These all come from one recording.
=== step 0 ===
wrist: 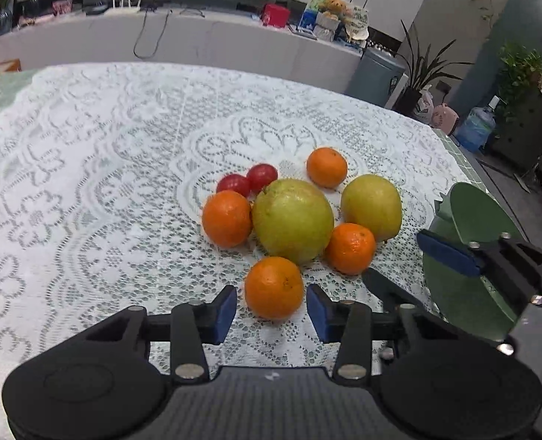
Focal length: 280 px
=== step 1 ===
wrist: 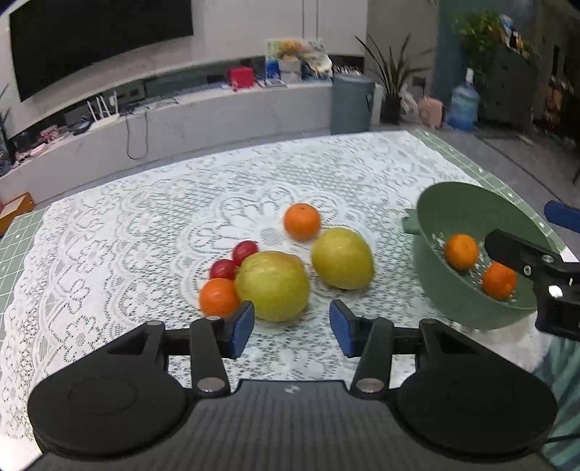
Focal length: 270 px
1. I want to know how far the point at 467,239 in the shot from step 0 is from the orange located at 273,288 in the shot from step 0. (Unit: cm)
30.8cm
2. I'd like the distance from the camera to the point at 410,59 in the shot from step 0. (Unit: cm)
154.6cm
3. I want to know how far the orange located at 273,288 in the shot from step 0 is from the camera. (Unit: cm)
17.9cm
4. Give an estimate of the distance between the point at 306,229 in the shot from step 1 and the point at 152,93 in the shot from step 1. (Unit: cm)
165.0cm
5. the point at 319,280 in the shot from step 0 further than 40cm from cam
no
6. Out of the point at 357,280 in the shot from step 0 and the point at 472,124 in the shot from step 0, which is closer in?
the point at 357,280 in the shot from step 0
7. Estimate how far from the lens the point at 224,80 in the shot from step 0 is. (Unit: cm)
42.6cm
